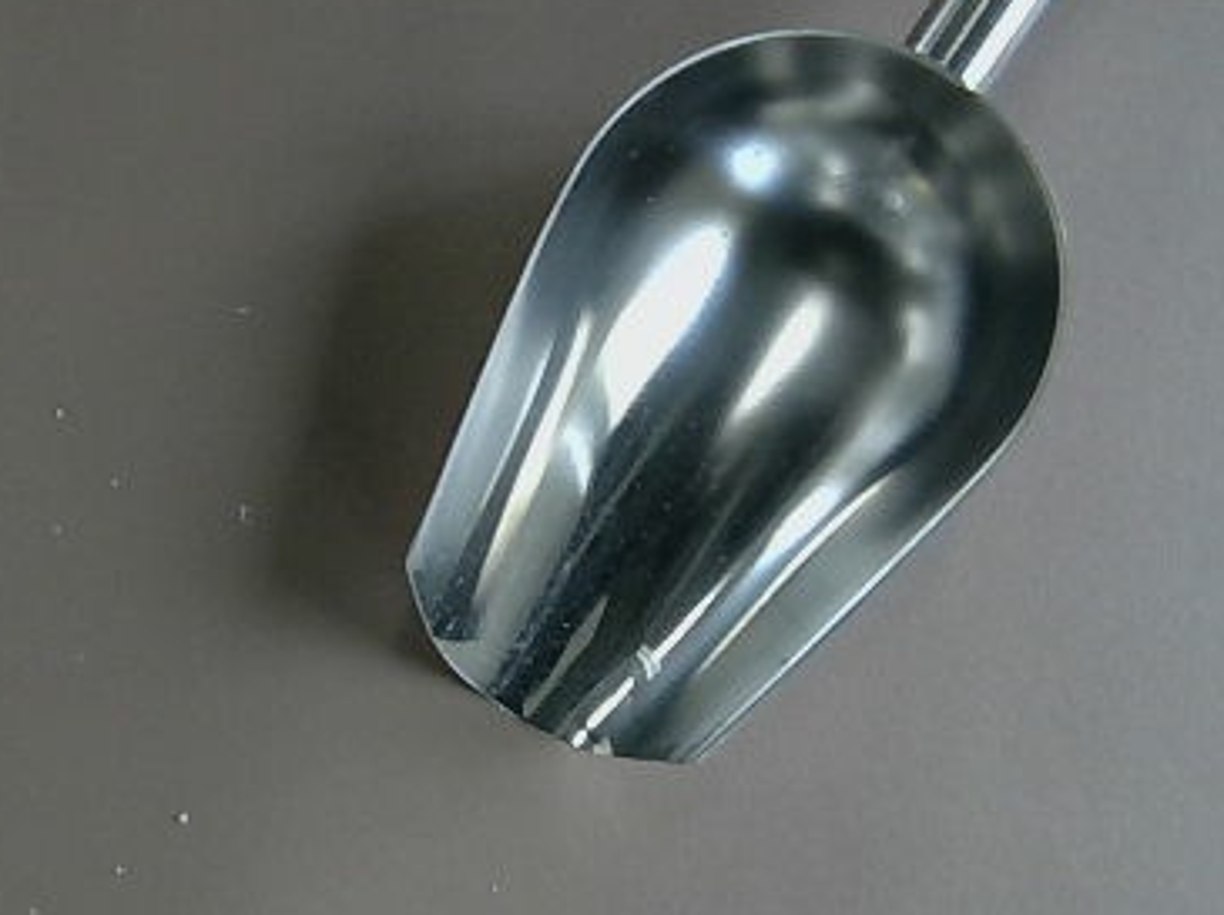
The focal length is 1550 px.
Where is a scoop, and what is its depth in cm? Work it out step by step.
Position in the image: (772, 340)
Opposite edges: (642, 91), (1058, 286)
Size in the image = sqrt((1058 - 642)^2 + (286 - 91)^2) = 459 px
True size ≈ 8.7 cm
Depth = focal length * true size / size in the image = 1550 * 8.7 / 459 = 29.4 cm
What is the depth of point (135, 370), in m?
0.327
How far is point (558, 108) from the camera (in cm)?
33.8
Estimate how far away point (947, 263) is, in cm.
30.8
